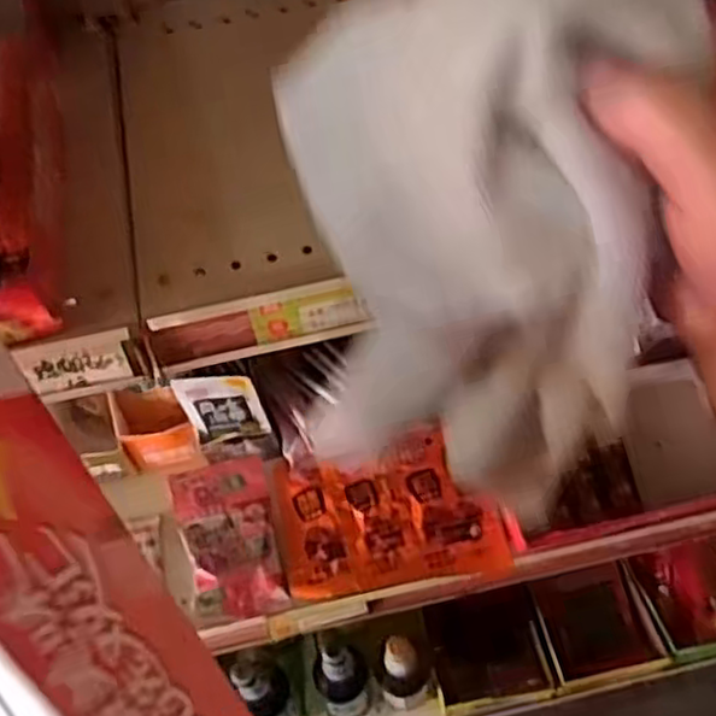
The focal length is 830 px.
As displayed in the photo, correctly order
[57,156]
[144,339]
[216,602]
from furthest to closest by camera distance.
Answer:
[216,602], [57,156], [144,339]

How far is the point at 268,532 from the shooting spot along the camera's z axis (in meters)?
0.785

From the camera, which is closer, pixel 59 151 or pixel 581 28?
pixel 581 28

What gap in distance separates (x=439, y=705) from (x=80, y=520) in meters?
0.957

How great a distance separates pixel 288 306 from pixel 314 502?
39.5 centimetres

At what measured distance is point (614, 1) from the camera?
0.213 m

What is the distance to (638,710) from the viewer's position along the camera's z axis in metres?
1.223

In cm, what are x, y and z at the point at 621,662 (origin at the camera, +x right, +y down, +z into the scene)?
(34.9, 40.4, 110.2)

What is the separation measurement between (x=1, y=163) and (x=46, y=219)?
35 mm

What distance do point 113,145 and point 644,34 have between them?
0.371 meters

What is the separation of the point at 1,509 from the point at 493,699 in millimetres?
998

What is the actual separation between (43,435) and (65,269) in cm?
21.9

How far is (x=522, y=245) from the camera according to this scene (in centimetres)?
23.2

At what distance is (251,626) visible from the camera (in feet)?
2.418

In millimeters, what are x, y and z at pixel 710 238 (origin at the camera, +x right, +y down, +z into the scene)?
(94, -32, 221)

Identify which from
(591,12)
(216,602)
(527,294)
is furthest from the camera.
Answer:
(216,602)

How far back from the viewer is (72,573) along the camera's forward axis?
235 millimetres

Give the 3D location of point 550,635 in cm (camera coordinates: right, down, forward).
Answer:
(25.8, 37.2, 111.4)

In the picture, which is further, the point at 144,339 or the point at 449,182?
the point at 144,339

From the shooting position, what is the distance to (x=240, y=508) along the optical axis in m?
0.798

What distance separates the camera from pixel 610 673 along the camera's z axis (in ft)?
3.594

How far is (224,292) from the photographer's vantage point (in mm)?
446
